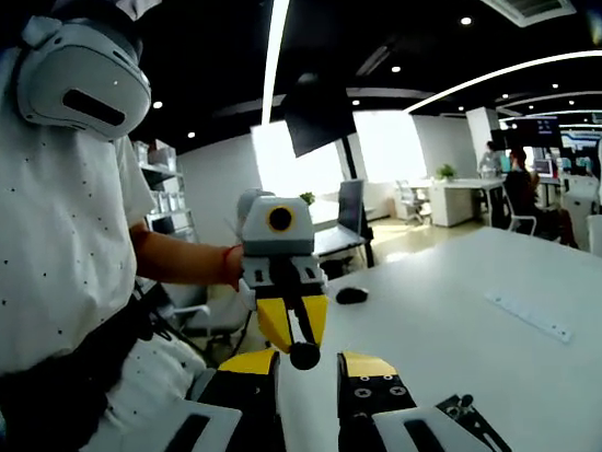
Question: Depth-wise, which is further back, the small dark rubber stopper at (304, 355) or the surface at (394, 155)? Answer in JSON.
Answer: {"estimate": "surface at (394, 155)"}

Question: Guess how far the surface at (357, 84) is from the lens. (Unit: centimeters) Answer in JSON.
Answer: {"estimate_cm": 357}

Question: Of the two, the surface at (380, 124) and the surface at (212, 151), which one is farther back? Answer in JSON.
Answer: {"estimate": "surface at (380, 124)"}

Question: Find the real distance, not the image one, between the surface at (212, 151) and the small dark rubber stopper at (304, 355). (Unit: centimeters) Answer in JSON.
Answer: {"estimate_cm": 456}

